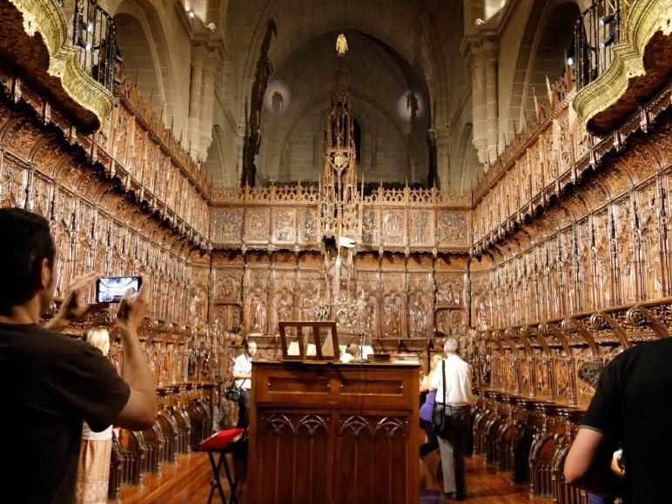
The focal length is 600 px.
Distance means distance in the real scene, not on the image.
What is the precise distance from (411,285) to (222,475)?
9.23 metres

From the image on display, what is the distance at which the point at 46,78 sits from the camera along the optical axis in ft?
22.7

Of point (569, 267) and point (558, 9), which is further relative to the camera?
point (558, 9)

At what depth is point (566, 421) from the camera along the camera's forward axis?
250 inches

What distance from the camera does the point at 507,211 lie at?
43.1ft

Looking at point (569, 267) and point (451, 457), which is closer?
point (451, 457)

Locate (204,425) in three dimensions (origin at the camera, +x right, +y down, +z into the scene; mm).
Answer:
(-2403, 3154, 10929)

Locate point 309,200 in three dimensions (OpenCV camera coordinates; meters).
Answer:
(-0.72, -1.39, 16.32)

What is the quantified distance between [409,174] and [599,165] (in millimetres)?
21660

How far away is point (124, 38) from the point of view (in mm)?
14110

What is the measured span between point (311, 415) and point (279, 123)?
25.9 m

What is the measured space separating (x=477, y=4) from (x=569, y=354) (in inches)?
504

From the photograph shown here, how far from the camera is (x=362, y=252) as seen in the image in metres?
16.3

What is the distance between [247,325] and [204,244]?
242 centimetres

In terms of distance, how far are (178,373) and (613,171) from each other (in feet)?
24.6

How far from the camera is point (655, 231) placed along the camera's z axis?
7.65m

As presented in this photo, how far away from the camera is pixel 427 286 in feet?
53.5

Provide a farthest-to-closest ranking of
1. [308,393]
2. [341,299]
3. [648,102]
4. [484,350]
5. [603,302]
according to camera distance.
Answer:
[341,299], [484,350], [603,302], [648,102], [308,393]

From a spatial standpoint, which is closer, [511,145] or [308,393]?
[308,393]

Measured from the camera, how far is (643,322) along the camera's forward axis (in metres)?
6.19

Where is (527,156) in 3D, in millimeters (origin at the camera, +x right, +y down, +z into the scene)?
(3731, -1863, 11826)

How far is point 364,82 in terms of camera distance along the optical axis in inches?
1204

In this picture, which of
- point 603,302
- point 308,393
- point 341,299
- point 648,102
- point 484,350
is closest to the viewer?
point 308,393
